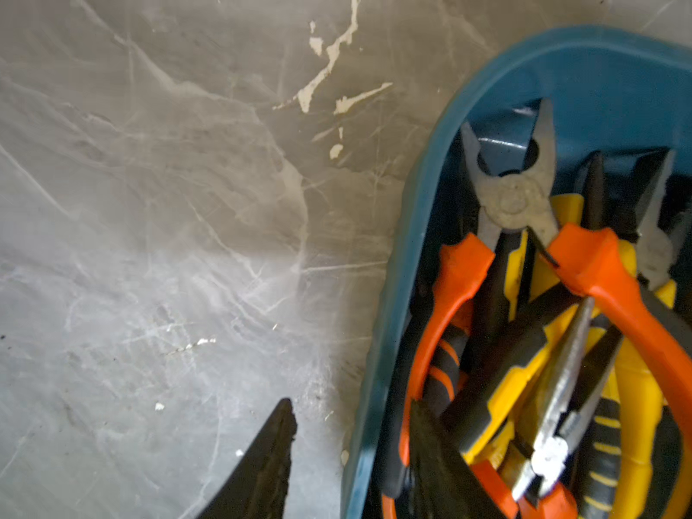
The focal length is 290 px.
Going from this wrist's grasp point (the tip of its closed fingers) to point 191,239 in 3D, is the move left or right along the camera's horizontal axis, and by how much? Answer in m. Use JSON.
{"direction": "left", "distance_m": 0.078}

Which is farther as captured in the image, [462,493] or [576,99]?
[576,99]

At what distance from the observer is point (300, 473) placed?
6.77 inches

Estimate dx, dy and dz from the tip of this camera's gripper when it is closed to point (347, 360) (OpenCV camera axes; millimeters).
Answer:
(0, 4, 65)

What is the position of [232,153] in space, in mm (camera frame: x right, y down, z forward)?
(-55, -48, 139)

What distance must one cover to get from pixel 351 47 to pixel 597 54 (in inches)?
3.75

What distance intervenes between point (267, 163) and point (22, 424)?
0.593ft

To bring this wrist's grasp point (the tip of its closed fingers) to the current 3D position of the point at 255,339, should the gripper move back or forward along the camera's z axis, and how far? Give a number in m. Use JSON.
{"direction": "forward", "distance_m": 0.060}

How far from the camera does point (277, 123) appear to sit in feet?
0.454

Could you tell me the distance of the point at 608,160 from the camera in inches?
5.43

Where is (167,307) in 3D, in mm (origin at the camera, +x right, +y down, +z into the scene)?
(-92, 23, 150)

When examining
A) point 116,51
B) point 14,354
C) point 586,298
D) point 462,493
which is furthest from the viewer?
point 14,354

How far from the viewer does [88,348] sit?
0.151 m

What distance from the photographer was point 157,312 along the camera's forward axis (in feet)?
0.494

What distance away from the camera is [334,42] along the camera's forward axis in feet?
0.438

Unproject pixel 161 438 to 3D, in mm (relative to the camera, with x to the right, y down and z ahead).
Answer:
(-101, 92, 163)

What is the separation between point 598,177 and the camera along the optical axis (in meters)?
0.122

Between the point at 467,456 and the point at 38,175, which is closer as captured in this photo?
the point at 467,456

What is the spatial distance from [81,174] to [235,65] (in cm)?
8.7

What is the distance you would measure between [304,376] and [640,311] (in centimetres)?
14.2

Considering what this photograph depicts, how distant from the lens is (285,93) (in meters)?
0.136

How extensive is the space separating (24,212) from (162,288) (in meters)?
0.069

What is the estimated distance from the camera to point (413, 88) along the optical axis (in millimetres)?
139

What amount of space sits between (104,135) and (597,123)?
0.220 meters

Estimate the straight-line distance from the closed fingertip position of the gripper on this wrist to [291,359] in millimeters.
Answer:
70

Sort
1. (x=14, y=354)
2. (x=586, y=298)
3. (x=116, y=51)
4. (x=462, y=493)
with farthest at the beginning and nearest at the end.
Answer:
(x=14, y=354) → (x=116, y=51) → (x=586, y=298) → (x=462, y=493)
